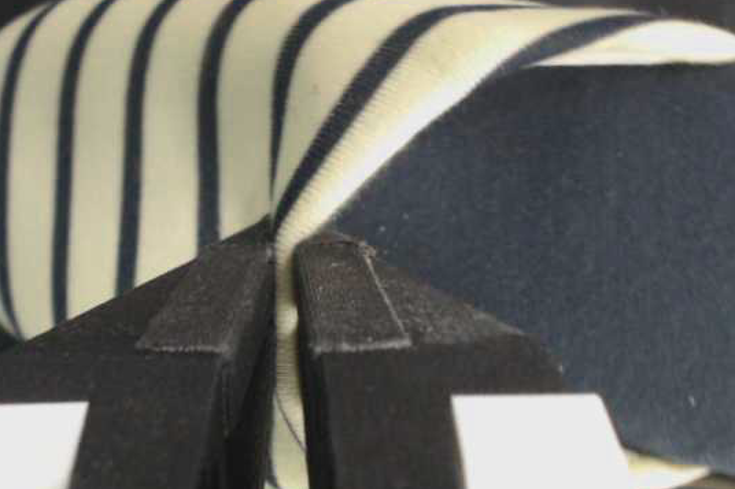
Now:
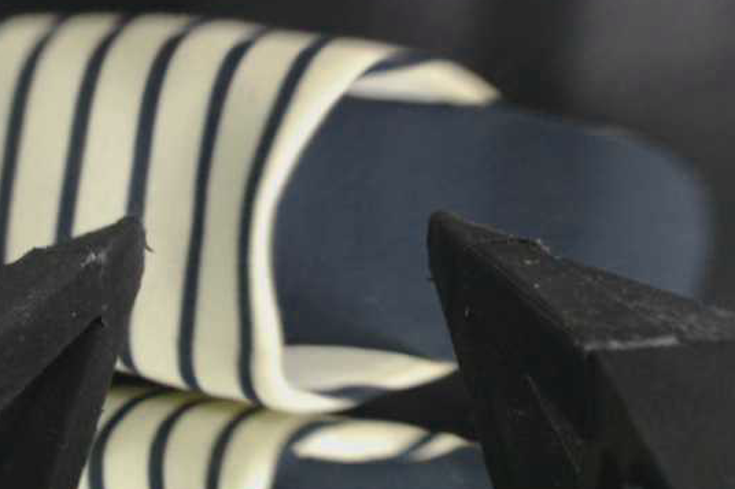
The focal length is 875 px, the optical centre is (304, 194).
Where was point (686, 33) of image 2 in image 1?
out of view
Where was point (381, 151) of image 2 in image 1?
[540, 142]
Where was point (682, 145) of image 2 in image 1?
out of view
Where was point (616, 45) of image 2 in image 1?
out of view
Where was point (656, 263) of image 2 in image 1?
out of view
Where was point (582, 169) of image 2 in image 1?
out of view
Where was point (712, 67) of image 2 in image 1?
out of view
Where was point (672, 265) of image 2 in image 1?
out of view
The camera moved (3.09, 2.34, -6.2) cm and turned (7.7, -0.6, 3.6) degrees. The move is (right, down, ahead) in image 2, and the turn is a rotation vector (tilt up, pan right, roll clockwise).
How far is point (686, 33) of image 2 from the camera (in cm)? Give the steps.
Same point in image 1: out of view, so can't triangulate
Depth by eye ≈ 27.2 cm
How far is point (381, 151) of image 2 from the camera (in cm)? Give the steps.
Same point in image 1: (540, 142)
Lens distortion: small
Without the rotation = (540, 142) rotated by (-7.7, 0.6, -3.6) degrees = (550, 245)
Disparity in x = 550 - 381 = 169 px
Pixels from centre = 550 - 304 = 246 px
Depth = (focal length · move right - pixels from centre · move ahead) / disparity = (875 · 3.09 - 246 · (-6.2)) / 169 = (2703.75 - (-1525.2)) / 169 = 4228.95 / 169 = 25.0 cm
